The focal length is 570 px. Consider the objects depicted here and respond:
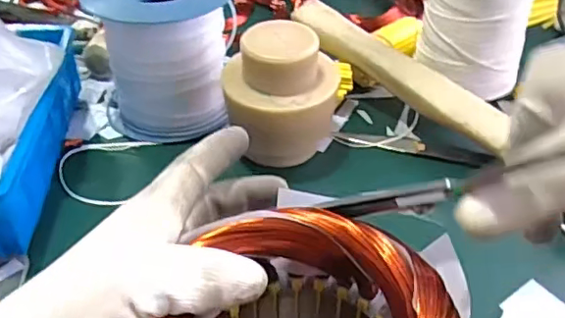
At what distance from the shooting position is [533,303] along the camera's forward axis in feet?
1.499

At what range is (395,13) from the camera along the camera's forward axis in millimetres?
787

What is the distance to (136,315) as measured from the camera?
0.724ft

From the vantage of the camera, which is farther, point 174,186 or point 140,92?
point 140,92

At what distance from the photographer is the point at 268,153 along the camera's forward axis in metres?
0.544

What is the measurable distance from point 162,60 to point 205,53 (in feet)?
0.160

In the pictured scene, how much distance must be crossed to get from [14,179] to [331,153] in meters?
0.303

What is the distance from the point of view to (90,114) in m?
0.655

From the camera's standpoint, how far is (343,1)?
3.090 feet

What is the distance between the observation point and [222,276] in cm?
23.8

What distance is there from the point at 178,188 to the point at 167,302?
6.6cm

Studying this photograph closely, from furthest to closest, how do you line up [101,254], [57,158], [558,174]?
[57,158] > [101,254] > [558,174]

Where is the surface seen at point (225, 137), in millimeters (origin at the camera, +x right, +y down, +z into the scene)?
(-31, -12, 312)

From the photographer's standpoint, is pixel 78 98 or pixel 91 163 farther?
pixel 78 98

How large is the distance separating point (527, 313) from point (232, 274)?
30.9 cm

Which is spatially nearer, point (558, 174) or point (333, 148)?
point (558, 174)

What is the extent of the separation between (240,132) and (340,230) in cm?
9.0

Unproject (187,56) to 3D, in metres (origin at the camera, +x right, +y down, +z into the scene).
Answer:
(-0.101, -0.109, 0.605)

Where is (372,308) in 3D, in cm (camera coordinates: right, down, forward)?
(4.5, 7.4, 28.2)

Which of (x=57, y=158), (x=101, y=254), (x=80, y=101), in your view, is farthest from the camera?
(x=80, y=101)

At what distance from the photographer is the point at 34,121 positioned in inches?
20.04

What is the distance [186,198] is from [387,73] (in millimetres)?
394

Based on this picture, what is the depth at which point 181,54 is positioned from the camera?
600mm
